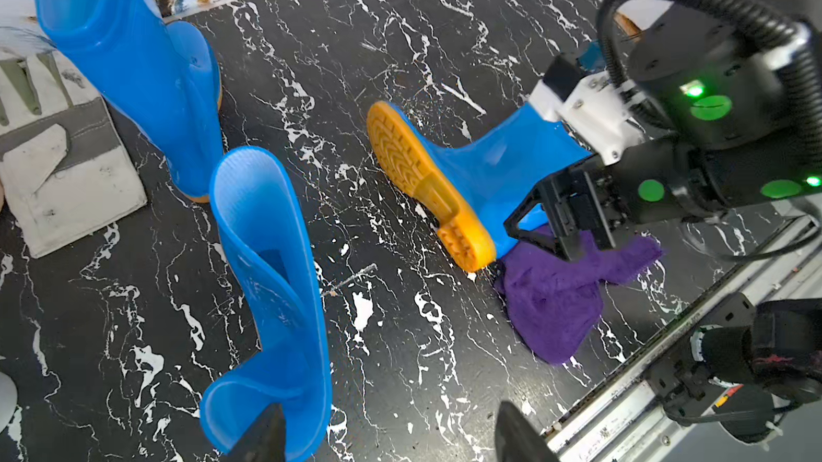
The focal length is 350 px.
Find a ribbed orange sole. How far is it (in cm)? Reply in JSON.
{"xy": [412, 171], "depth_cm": 42.1}
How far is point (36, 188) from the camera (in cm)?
41.4
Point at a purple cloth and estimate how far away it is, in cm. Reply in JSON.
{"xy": [548, 288], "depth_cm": 43.1}
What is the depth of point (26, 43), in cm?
46.3
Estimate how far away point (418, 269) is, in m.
0.448
